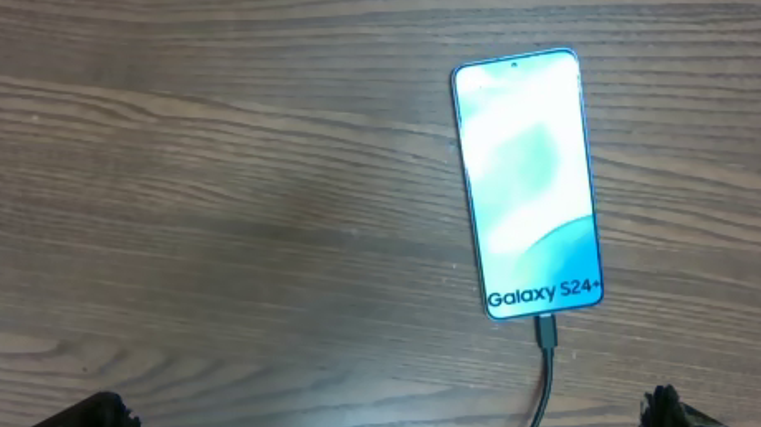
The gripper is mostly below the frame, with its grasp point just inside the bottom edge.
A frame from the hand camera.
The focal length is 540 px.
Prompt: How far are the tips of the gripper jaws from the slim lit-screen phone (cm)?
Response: ~25.3 cm

